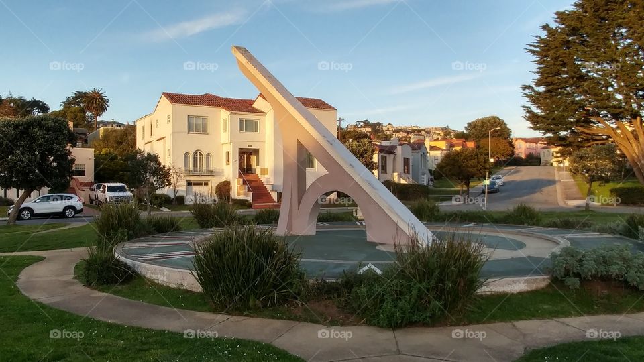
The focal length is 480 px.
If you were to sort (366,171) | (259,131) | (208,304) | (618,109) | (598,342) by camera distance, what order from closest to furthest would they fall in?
(598,342), (208,304), (366,171), (618,109), (259,131)

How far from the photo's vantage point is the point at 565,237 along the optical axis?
1431cm

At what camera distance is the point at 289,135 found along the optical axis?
46.6 ft

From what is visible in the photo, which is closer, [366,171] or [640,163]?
[366,171]

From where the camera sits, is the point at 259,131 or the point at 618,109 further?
the point at 259,131

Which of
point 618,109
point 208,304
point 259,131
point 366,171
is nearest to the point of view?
point 208,304

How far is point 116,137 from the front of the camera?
6594 cm

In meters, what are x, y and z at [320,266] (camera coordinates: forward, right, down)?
(9.47, -0.02, 1.69)

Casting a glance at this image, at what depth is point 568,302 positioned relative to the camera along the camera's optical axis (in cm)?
757

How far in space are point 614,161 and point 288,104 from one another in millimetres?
35636

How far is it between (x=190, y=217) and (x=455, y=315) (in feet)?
69.9

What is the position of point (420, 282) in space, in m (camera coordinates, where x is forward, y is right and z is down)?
(6.83, 1.40, 1.45)

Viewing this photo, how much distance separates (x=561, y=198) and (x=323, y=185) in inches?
1639

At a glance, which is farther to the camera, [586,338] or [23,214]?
[23,214]

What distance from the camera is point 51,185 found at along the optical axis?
990 inches

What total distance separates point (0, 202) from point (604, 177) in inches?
1900

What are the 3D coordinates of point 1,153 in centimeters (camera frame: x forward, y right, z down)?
(2358, -1574, -133)

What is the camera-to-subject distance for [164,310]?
7.57m

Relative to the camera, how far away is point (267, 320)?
275 inches

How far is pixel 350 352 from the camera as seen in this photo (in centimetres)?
572

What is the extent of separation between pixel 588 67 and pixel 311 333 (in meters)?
30.9

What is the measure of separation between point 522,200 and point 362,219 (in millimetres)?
31741

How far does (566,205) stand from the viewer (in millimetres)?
41375
